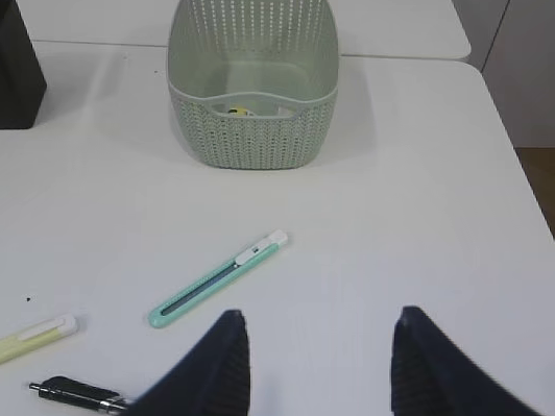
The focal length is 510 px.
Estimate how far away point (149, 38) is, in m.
0.625
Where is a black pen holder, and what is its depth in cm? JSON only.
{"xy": [16, 83], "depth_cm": 46.8}
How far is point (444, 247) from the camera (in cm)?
45.2
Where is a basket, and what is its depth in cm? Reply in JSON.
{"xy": [255, 58], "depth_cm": 60.2}
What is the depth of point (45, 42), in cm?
60.5
